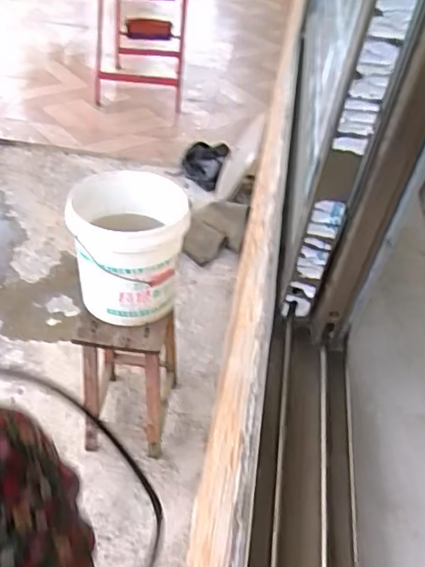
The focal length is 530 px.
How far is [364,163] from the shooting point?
0.396m

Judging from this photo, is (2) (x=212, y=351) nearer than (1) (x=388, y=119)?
No

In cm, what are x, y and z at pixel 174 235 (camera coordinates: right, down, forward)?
(-8.7, -9.3, 113.4)

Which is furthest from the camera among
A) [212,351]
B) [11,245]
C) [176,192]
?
[11,245]

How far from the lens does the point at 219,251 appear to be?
2421 millimetres

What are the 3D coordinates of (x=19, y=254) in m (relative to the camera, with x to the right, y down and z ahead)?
(-0.856, -0.120, 2.289)

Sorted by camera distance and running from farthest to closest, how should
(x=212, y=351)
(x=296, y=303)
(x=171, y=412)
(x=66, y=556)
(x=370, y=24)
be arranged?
(x=212, y=351), (x=171, y=412), (x=296, y=303), (x=370, y=24), (x=66, y=556)

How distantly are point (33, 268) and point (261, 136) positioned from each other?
4.300ft

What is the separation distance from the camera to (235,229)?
2519 millimetres

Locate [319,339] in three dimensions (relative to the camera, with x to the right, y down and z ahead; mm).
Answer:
(86, 50, 459)

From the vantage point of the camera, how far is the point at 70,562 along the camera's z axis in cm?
21.4

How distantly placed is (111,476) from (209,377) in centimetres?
48.5

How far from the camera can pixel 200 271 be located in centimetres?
236.4

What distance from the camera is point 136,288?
120.2cm

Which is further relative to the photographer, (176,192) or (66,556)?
(176,192)

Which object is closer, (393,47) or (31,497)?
(31,497)

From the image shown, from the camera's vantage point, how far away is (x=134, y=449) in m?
1.496

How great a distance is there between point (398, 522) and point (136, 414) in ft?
4.566

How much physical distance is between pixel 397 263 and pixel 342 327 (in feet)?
0.590

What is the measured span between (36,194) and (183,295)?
1.125 m

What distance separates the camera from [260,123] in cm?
280.0

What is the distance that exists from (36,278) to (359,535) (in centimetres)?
204.9

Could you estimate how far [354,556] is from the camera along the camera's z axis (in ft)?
1.099
